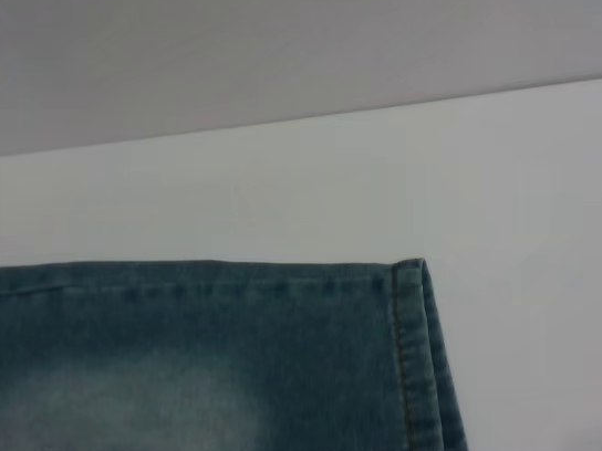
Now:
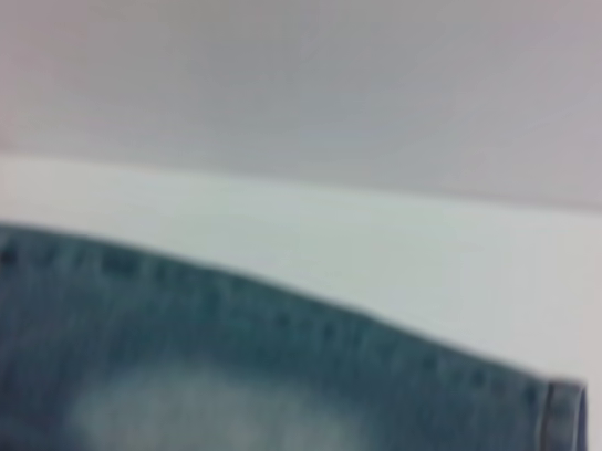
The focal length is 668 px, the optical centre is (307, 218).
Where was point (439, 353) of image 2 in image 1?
[290, 275]
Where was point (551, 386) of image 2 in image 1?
[394, 270]
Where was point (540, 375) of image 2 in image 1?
[385, 264]
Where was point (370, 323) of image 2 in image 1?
[220, 267]
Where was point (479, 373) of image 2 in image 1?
[329, 282]
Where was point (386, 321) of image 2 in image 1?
[237, 259]
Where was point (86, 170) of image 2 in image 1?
out of view
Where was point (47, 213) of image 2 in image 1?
out of view
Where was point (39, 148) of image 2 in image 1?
out of view
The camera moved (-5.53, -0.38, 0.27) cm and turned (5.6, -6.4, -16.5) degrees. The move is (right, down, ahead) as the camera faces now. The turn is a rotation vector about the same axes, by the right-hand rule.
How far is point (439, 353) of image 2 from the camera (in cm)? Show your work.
Same point in image 1: (290, 275)
Lens distortion: small
Corrected for the turn = (290, 275) rotated by (-5.6, 6.4, 16.5) degrees = (339, 344)
Disparity in x = 339 - 439 = -100 px
Pixels from centre = 339 - 307 = 32 px
Depth = (focal length · move right - pixels from centre · move ahead) / disparity = (668 · (-5.53) - 32 · 0.27) / (-100) = (-3694.04 - 8.64) / (-100) = -3702.68 / (-100) = 37.0 cm
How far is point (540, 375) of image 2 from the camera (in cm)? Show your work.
Same point in image 1: (385, 264)
Lens distortion: small
Corrected for the turn = (385, 264) rotated by (-5.6, 6.4, 16.5) degrees = (436, 363)
Disparity in x = 436 - 540 = -104 px
Pixels from centre = 436 - 307 = 129 px
Depth = (focal length · move right - pixels from centre · move ahead) / disparity = (668 · (-5.53) - 129 · 0.27) / (-104) = (-3694.04 - 34.83) / (-104) = -3728.87 / (-104) = 35.9 cm
